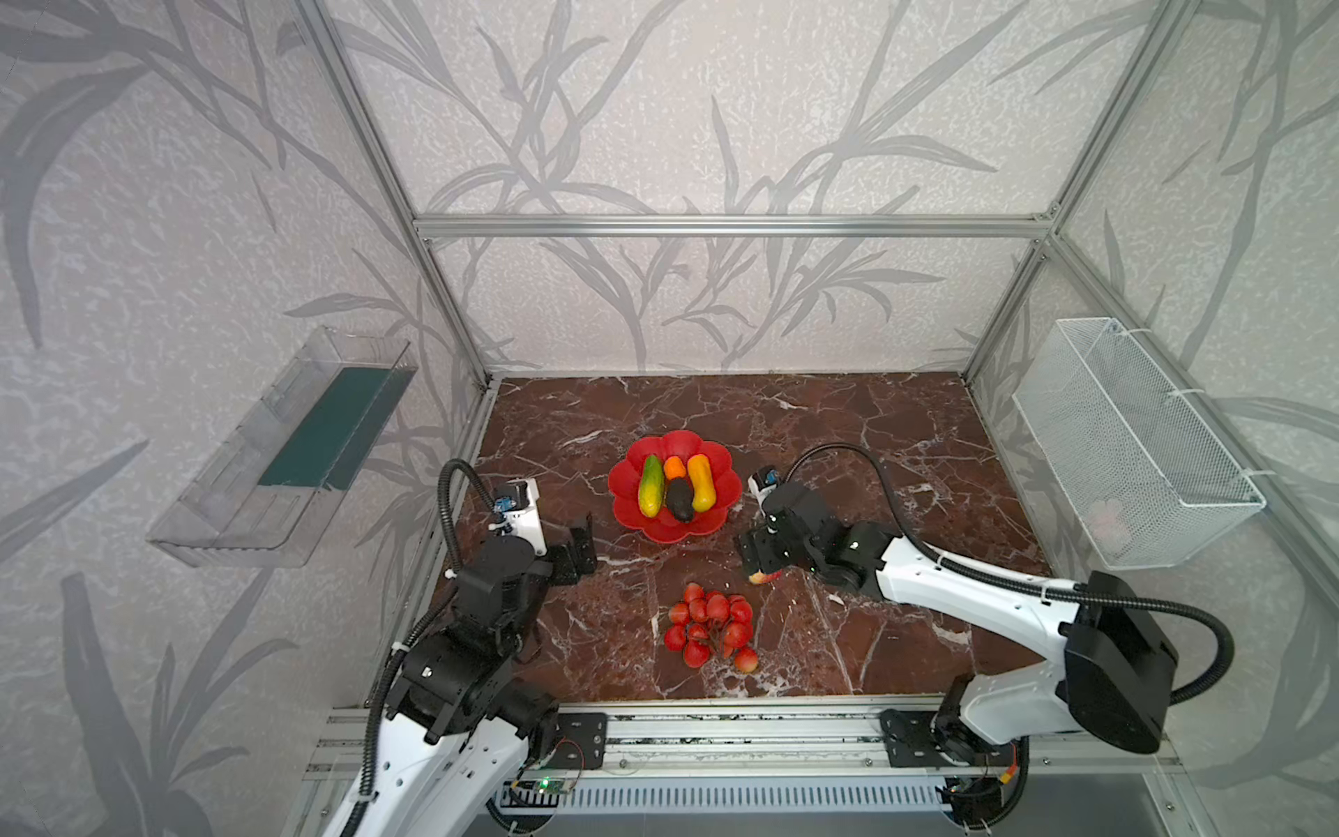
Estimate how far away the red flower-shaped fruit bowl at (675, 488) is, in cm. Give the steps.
Edge pixels: (622, 461), (728, 514)
True span ≈ 23.7 cm
Span in the image = √((728 − 622)² + (514 − 461)²) = 119 px
Focal length ≈ 510 px
Distance = focal length × true span / span in the image = 510 × 23.7 / 119 = 101.6 cm
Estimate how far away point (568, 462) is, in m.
1.08
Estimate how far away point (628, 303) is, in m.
1.13
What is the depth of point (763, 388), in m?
1.22
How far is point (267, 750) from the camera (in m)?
0.67
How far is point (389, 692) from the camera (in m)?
0.47
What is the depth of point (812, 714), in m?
0.79
